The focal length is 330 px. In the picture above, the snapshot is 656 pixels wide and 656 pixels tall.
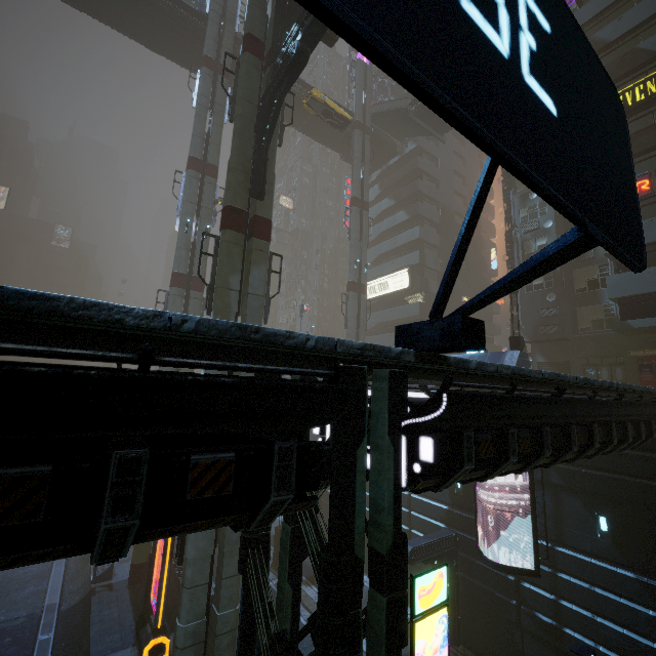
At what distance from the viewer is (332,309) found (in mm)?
64688

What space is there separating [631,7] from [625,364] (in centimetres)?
2415

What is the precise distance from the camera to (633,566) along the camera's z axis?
452 inches

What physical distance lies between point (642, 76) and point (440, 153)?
22447mm

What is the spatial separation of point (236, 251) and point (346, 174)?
64054 mm

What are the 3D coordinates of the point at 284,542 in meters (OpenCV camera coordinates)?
(-0.85, 4.21, 6.44)

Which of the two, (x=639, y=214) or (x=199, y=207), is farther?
(x=199, y=207)

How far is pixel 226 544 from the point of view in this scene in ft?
39.9

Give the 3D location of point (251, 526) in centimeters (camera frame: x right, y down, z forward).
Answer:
(-78, 202, 334)

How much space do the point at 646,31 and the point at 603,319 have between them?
18869 mm

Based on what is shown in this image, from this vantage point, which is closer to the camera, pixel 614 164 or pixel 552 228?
pixel 614 164

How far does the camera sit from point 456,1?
1596 millimetres

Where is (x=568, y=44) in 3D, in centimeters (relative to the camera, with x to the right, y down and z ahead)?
(192, -227, 262)

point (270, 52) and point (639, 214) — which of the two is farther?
point (270, 52)

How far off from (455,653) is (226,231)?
2174 centimetres

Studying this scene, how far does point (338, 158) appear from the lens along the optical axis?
71.1 meters

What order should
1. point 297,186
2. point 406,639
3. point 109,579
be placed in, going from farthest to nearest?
point 297,186 > point 109,579 > point 406,639

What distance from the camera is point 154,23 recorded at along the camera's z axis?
2745 cm

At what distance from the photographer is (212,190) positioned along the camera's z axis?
24812 millimetres

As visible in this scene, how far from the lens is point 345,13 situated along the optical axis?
1.11 m

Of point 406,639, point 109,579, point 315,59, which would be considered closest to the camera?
point 406,639

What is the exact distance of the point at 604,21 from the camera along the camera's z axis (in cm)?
2350

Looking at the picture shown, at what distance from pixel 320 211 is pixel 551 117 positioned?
218 feet
